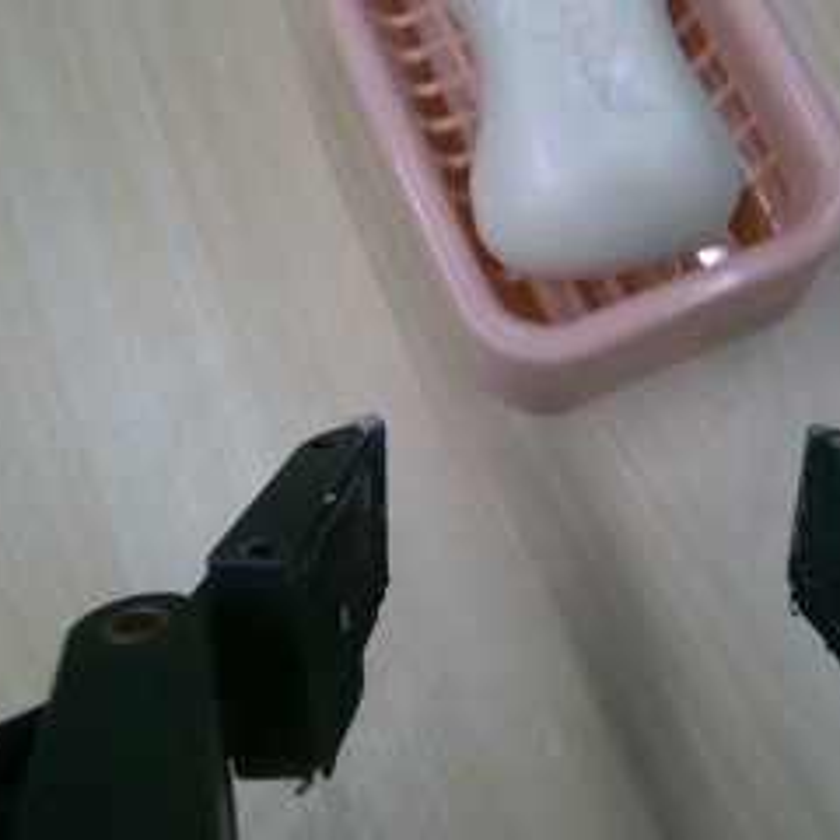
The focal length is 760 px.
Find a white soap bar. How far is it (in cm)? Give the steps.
Position in the image: (607, 166)
Edges: (477, 143), (717, 118)
Size in pixels = √((717 - 477)² + (143 - 118)²) = 241 px
Physical size ≈ 4.4 cm
Distance = focal length × physical size / size in pixels = 760 × 4.4 / 241 = 13.9 cm
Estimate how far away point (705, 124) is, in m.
0.136
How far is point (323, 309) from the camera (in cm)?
18.0
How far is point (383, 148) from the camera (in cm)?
15.4
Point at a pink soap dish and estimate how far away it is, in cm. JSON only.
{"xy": [565, 341], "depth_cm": 14.1}
